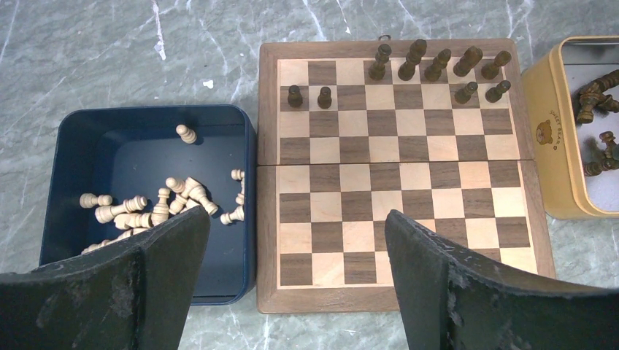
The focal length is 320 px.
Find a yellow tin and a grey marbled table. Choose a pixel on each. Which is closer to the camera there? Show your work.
Yellow tin: at (546, 138), depth ≈ 33.0 cm
Grey marbled table: at (109, 51), depth ≈ 38.2 cm
Compare the depths: 33.0 < 38.2
Closer to the camera: yellow tin
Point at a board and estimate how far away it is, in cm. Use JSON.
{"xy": [398, 186], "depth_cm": 31.9}
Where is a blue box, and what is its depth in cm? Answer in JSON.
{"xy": [55, 184], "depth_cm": 29.0}
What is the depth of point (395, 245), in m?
0.131
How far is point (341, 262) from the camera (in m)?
0.304
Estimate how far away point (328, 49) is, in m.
0.352
